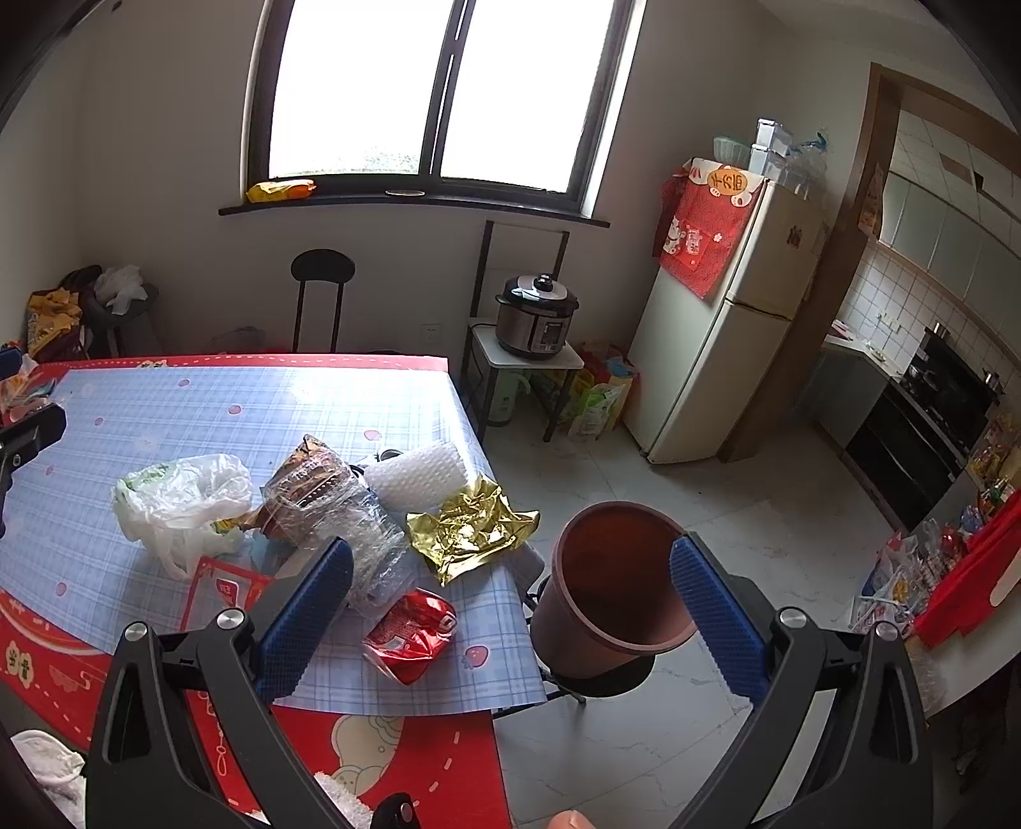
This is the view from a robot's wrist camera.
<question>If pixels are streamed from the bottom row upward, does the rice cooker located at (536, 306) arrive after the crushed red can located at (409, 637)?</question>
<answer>yes</answer>
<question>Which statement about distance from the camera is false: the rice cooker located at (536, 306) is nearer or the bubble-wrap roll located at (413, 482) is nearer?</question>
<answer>the rice cooker is nearer</answer>
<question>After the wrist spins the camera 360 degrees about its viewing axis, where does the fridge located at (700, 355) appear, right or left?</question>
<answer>right</answer>
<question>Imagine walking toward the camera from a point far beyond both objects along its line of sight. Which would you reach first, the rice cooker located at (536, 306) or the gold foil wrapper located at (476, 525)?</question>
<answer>the rice cooker</answer>
